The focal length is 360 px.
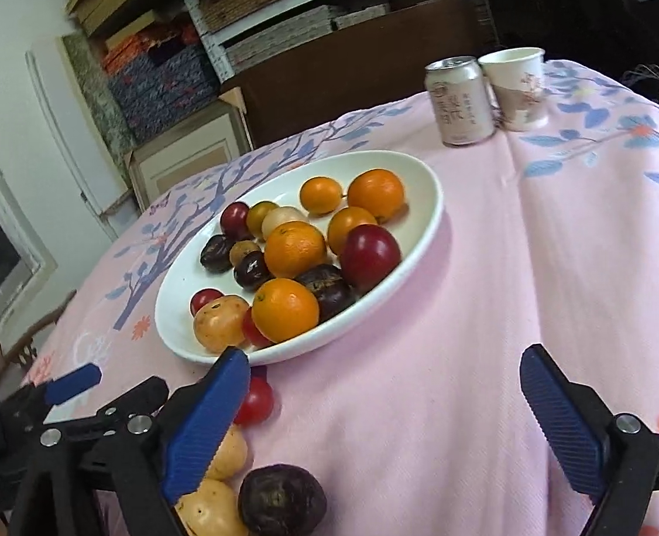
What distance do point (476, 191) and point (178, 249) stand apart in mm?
363

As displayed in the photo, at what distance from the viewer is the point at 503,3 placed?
70.0 cm

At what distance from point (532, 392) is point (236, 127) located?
126.3 cm

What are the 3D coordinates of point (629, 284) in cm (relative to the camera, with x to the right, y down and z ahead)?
(15.8, 1.1, 14.4)

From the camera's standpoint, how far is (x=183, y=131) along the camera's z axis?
1241 mm

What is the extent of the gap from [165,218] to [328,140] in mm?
311

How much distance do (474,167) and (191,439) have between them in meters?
0.32

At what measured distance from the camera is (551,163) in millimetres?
259

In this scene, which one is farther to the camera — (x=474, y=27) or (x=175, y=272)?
(x=474, y=27)

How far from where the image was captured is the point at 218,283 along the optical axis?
328mm

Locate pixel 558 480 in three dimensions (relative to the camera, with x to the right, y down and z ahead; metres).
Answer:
(0.088, 0.089, 0.106)

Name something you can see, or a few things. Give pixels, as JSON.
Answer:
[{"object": "plate", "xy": [419, 208]}]

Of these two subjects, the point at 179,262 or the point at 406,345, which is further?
the point at 179,262

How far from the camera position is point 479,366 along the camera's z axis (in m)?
0.17

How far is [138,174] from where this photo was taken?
137.8 cm

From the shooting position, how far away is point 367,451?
0.532 ft

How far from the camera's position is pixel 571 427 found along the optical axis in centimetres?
6.7

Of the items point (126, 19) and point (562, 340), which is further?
point (126, 19)
